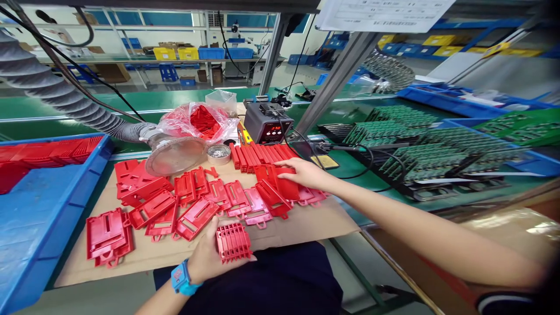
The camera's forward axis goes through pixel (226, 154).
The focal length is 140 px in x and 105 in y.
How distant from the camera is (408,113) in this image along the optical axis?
55.2 cm

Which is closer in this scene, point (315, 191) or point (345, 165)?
point (315, 191)

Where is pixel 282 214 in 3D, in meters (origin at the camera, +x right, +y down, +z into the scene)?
(0.134, 0.189, 0.324)

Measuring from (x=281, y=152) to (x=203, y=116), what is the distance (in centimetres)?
35.3

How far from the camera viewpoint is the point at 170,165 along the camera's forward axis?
413mm

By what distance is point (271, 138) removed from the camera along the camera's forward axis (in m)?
0.492

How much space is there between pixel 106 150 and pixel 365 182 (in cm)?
89.8

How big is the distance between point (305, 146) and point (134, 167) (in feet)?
2.010

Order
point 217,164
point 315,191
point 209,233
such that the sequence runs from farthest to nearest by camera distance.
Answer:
1. point 217,164
2. point 315,191
3. point 209,233

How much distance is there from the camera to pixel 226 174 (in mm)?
438

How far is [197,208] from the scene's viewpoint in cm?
35.0

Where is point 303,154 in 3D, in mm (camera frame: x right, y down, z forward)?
(289, -2, 504)

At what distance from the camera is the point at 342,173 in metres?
0.454

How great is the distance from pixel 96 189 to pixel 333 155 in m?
0.820

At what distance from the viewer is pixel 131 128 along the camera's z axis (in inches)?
16.09

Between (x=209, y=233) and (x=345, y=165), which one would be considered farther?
(x=345, y=165)

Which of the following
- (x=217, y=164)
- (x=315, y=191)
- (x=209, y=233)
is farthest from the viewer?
(x=217, y=164)

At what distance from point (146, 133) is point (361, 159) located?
0.737 m

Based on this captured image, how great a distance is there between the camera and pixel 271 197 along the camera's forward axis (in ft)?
1.185

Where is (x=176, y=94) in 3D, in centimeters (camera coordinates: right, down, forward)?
(-152.3, -245.2, 415.5)

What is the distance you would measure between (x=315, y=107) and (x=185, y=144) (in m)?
0.445

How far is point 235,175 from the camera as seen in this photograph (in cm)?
43.6
